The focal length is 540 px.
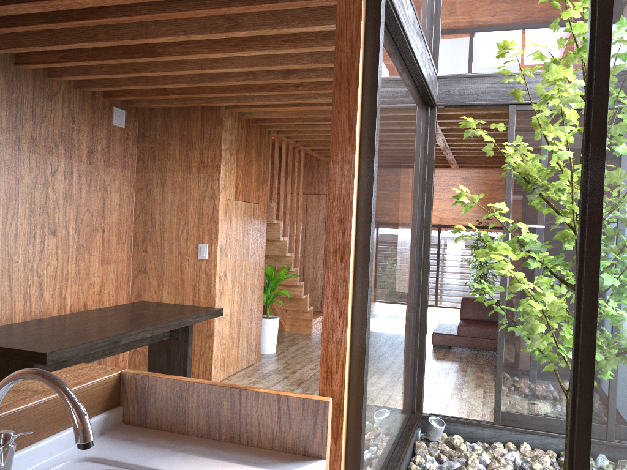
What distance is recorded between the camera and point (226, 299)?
4664mm

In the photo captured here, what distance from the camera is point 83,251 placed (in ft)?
13.7

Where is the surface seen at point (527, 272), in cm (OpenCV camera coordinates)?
(144, 24, 380)

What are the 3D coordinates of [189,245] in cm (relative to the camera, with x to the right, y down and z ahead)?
(-112, 6, 456)

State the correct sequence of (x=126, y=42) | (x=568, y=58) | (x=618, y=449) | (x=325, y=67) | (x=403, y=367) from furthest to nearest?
(x=403, y=367), (x=325, y=67), (x=126, y=42), (x=568, y=58), (x=618, y=449)

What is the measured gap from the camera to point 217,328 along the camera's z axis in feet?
14.9

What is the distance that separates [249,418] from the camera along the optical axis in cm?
128

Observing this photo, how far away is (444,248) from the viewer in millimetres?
10180

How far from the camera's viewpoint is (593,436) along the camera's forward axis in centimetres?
179

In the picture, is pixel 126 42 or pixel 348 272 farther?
pixel 126 42

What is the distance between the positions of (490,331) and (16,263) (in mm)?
4842

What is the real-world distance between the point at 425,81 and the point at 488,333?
377cm

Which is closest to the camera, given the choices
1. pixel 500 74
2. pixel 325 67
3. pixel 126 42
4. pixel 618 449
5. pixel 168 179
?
pixel 618 449

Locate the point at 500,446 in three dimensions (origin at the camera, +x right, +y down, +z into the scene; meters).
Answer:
(1.23, 1.44, 3.76)

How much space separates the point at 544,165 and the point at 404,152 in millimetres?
1252

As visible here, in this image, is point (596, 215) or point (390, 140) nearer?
point (596, 215)

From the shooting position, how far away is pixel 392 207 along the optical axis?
2.85m

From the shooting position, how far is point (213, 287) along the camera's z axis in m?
4.49

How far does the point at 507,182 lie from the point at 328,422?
3.01m

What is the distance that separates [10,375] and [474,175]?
8482mm

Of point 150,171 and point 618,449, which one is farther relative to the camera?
point 150,171

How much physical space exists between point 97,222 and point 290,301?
3021 millimetres

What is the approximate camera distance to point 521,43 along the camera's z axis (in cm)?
382
